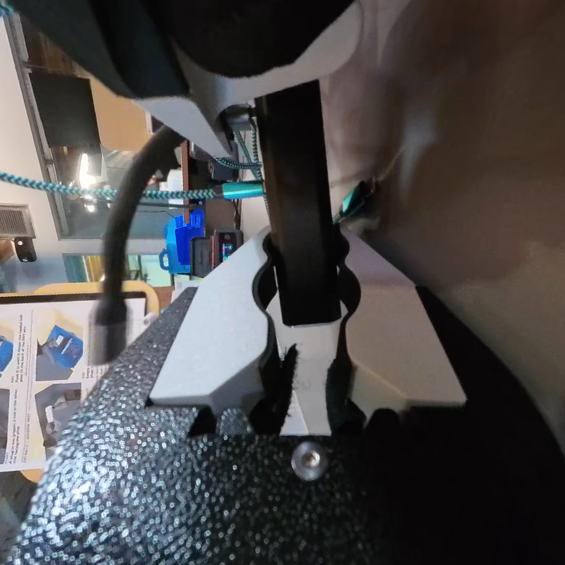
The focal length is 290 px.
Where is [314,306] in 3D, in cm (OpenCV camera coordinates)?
(1.3, 0.9, 11.5)

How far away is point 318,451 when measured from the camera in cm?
5.4

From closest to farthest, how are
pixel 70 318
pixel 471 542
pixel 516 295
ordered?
pixel 471 542
pixel 516 295
pixel 70 318

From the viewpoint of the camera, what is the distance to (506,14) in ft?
0.209

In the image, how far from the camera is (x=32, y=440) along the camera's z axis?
1.891ft

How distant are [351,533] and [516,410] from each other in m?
0.043

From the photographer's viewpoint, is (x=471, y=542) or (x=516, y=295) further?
(x=516, y=295)

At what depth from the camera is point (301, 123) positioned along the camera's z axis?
96mm

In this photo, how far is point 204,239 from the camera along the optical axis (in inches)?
22.25

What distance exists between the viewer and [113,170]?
7.000 ft

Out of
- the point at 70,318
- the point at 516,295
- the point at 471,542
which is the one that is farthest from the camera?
the point at 70,318

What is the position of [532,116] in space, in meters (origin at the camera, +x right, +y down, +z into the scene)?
(0.059, -0.039, 0.061)

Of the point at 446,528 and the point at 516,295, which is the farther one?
the point at 516,295

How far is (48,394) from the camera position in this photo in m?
0.577

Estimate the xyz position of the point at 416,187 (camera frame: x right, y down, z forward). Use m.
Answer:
(0.049, -0.035, 0.100)

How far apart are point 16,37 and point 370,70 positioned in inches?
168.84

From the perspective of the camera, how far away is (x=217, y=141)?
0.331 feet

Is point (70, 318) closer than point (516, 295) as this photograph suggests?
No

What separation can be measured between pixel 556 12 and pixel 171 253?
240.8cm

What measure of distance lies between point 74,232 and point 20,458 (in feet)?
13.554

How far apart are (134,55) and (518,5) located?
0.089 metres

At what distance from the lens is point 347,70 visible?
0.142 metres

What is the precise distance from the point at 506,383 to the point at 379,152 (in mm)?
97
